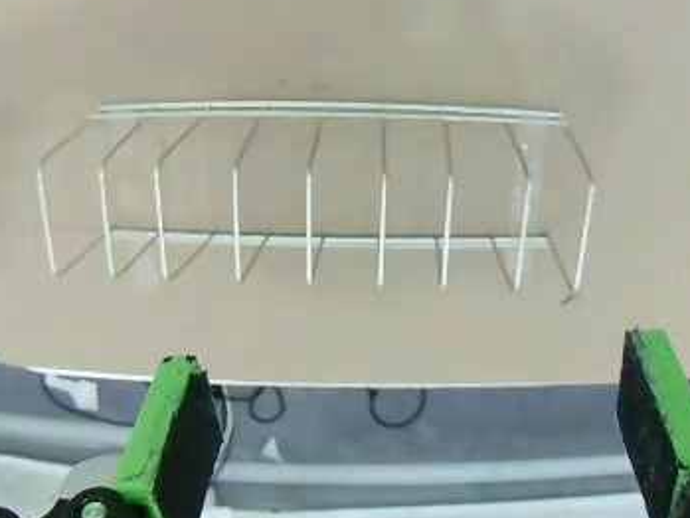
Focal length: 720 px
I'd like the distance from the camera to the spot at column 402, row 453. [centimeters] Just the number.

166.9

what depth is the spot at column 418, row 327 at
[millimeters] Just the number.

498

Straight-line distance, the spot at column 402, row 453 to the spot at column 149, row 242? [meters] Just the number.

1.298

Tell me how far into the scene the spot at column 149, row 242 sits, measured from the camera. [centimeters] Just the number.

49.1

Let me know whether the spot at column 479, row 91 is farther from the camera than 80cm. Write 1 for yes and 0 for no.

0

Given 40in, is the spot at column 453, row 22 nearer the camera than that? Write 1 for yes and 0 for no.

1

